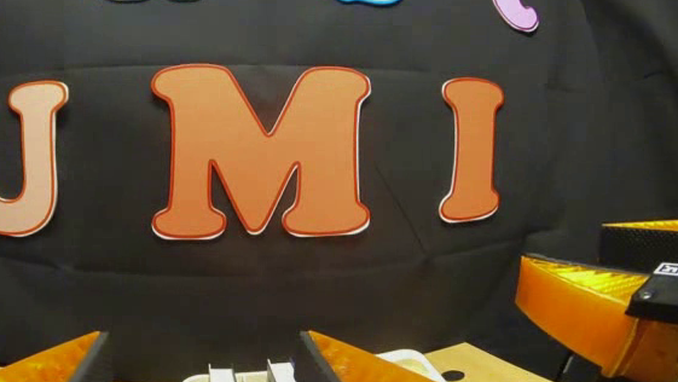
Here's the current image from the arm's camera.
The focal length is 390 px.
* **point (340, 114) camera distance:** 63cm
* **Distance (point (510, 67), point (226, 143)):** 65cm
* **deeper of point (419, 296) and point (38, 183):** point (419, 296)
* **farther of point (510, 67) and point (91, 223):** point (510, 67)
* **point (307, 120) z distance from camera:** 62cm
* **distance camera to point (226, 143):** 58cm
